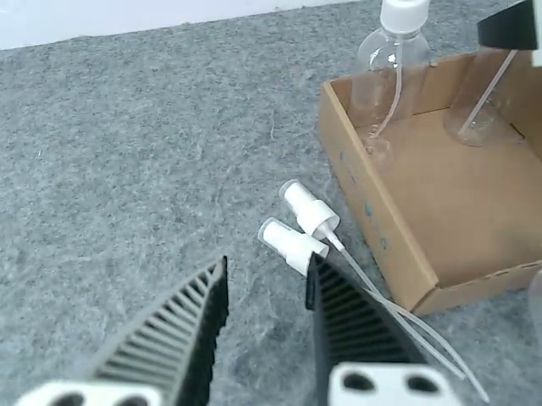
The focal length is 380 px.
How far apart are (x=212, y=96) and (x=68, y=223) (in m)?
0.18

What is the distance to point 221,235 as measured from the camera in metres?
0.29

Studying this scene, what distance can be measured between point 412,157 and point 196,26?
11.56 inches

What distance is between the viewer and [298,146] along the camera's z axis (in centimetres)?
34.1

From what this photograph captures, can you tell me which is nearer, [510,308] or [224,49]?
[510,308]

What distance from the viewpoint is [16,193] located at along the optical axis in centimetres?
33.0

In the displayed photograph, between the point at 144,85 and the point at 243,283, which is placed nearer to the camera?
the point at 243,283

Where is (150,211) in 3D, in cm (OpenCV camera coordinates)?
(-9.8, 0.5, 31.2)

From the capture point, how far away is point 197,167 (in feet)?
1.10

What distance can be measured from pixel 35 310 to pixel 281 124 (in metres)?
0.25

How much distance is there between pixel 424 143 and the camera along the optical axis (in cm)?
33.2

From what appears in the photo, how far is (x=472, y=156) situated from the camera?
323 millimetres

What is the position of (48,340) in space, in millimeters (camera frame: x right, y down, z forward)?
(-150, 91, 260)

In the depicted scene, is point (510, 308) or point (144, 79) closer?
point (510, 308)

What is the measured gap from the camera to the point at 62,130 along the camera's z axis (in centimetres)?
37.0

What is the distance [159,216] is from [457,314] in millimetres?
228

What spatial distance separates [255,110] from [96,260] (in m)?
0.20

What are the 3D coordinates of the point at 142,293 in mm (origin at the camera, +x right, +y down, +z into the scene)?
(-91, 62, 273)

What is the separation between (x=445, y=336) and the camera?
23.9cm

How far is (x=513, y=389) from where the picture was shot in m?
0.22

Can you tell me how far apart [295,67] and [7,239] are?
30.8cm
